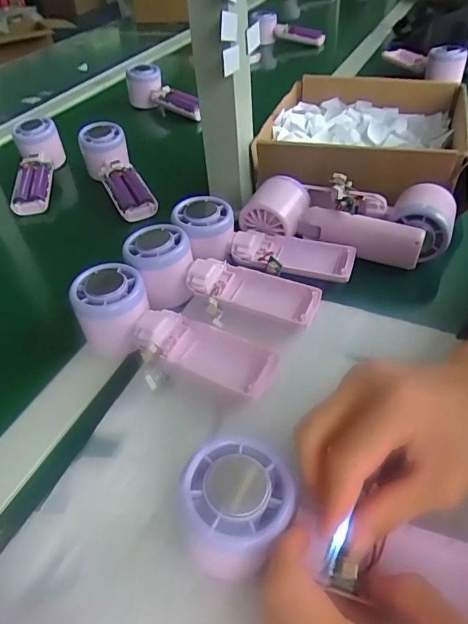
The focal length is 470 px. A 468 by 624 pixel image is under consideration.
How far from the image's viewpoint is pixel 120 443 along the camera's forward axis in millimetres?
304

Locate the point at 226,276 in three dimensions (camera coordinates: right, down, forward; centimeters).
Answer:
(-0.7, -3.0, 39.5)

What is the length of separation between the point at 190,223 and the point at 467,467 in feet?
0.925

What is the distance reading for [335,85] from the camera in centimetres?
57.6

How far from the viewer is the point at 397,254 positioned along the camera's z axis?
1.359ft

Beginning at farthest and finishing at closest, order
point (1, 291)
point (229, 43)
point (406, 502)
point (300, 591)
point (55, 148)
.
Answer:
point (1, 291), point (55, 148), point (229, 43), point (406, 502), point (300, 591)

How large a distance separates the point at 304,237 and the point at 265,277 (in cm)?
7.9

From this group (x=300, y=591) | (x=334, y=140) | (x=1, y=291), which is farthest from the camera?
(x=1, y=291)

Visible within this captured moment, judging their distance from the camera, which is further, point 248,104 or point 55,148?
point 55,148

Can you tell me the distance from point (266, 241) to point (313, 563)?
0.280 metres

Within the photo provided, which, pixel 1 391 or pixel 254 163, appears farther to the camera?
pixel 1 391

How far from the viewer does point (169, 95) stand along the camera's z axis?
732mm

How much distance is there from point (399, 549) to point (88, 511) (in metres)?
0.174

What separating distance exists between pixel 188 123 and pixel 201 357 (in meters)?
0.498

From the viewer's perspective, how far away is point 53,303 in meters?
0.825

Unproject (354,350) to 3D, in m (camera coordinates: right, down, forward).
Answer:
(0.090, 0.029, 0.348)

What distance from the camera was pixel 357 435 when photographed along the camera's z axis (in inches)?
8.37

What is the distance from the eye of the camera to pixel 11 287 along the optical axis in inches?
30.71

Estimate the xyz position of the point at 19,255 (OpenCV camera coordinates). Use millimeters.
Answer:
(-354, -93, 771)

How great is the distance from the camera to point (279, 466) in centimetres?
23.6

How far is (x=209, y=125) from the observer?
461 millimetres

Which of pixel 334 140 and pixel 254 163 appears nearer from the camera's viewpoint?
pixel 254 163

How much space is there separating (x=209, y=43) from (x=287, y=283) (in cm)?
22.1
